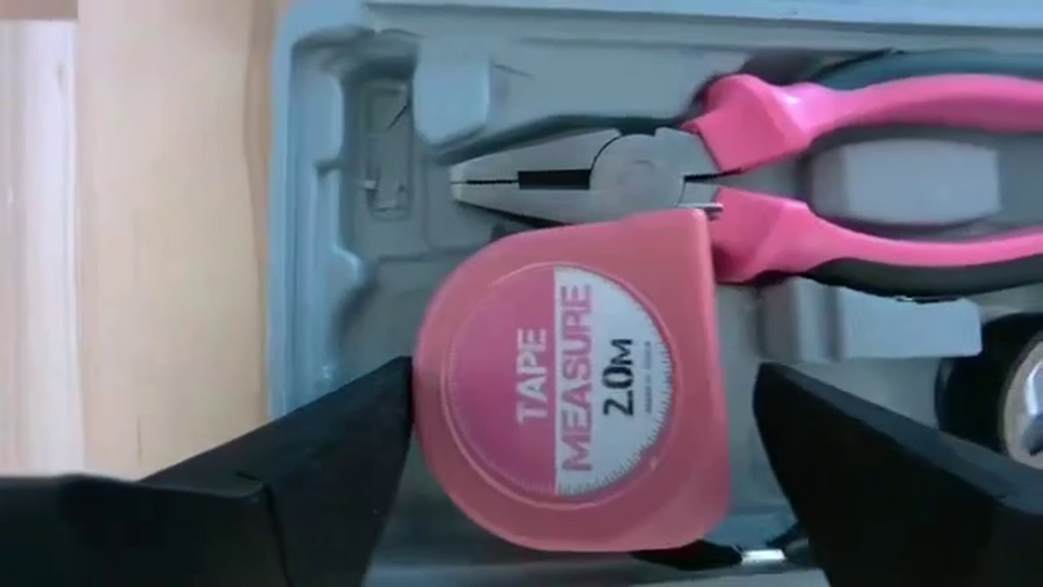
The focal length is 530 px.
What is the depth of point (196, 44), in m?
0.123
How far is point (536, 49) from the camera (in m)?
0.115
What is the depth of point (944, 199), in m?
0.127
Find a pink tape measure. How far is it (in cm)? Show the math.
Position in the image: (569, 383)
Endpoints: (555, 228), (581, 550)
Apparent size = sqrt((581 - 555)^2 + (550 - 228)^2) = 323 px
Real size ≈ 5.8 cm
Depth = focal length * real size / apparent size = 530 * 5.8 / 323 = 9.5 cm
